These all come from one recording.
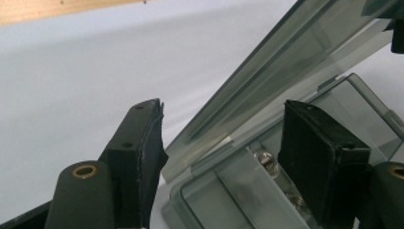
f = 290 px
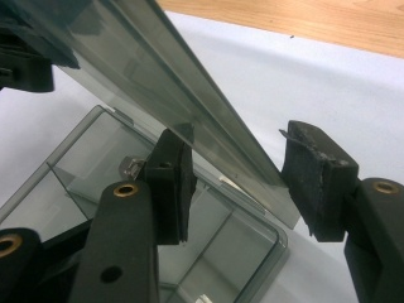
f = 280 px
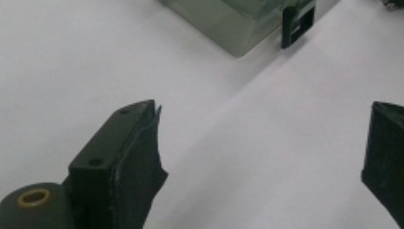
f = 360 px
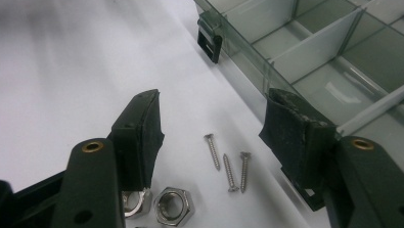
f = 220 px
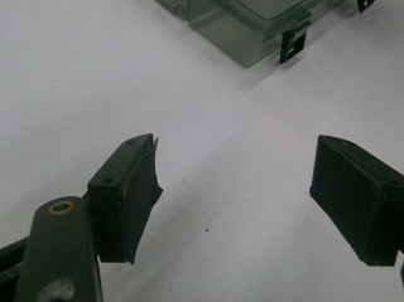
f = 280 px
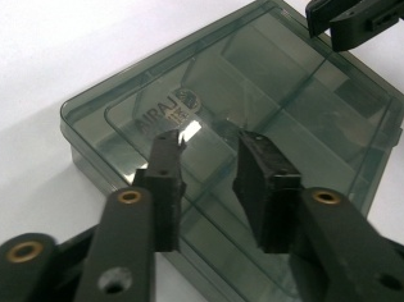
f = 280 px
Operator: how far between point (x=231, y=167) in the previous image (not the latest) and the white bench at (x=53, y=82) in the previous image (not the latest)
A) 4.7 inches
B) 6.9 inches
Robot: A) 4.7 inches
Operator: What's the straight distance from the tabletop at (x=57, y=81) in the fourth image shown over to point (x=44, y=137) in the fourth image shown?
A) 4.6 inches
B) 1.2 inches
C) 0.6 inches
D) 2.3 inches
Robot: D) 2.3 inches
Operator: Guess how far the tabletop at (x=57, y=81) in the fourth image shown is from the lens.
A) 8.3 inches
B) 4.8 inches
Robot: A) 8.3 inches
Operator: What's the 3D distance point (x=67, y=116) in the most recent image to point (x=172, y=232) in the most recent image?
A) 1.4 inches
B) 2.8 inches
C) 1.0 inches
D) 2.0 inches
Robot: B) 2.8 inches
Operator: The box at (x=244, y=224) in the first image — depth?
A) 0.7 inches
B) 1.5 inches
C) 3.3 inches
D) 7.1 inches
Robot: D) 7.1 inches
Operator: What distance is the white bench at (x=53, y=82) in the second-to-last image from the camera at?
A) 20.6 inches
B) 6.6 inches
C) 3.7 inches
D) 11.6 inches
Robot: B) 6.6 inches
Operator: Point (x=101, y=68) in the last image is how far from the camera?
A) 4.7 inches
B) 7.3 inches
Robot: B) 7.3 inches
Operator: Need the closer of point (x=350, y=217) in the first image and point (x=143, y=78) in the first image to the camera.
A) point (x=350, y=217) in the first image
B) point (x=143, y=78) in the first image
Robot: A) point (x=350, y=217) in the first image
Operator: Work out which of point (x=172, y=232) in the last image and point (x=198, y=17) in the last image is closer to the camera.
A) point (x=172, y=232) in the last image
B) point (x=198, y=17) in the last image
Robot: A) point (x=172, y=232) in the last image
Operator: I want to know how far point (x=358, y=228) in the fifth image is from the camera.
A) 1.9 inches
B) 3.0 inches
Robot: B) 3.0 inches
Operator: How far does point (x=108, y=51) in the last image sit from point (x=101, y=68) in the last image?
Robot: 0.7 inches
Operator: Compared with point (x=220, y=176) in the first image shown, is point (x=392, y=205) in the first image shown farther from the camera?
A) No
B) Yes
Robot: A) No
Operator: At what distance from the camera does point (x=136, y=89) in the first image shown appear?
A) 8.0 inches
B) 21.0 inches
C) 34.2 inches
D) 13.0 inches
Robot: A) 8.0 inches
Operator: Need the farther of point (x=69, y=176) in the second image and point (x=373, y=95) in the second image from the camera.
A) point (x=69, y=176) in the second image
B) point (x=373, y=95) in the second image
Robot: A) point (x=69, y=176) in the second image
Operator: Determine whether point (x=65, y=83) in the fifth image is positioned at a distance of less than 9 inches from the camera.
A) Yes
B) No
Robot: A) Yes
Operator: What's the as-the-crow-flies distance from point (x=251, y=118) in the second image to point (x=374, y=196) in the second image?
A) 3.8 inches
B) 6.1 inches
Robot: B) 6.1 inches
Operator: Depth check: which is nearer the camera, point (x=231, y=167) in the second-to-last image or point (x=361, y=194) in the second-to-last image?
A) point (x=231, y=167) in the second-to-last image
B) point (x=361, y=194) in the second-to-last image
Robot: B) point (x=361, y=194) in the second-to-last image
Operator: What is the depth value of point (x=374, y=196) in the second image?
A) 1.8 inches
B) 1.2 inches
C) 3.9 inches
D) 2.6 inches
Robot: D) 2.6 inches
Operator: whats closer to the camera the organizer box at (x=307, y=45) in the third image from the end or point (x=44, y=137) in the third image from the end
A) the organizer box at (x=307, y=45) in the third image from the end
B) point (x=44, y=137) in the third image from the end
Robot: A) the organizer box at (x=307, y=45) in the third image from the end
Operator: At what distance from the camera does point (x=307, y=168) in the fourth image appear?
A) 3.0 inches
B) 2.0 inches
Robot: A) 3.0 inches
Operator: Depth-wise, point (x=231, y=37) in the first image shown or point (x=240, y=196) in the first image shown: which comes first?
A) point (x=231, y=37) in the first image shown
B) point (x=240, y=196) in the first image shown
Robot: B) point (x=240, y=196) in the first image shown
